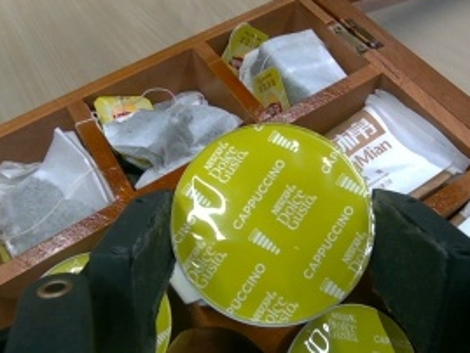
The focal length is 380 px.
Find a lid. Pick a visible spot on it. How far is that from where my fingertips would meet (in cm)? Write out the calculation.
Where the fingertips would meet: pixel (267, 212), depth ≈ 11.2 cm
Lid: pixel (271, 229), depth ≈ 8.5 cm
Ahead = object depth − fingertip depth = 8.5 − 11.2 = -2.7 cm
Right of the fingertips ≈ -0.1 cm
Down from the fingertips ≈ 0.2 cm
Straight-line distance = √(ahead² + right² + down²) = √((-2.7)² + (-0.1)² + 0.2²) = 2.7 cm
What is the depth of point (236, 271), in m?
0.09
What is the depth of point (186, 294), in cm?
14.0
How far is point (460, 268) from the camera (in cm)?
6.5
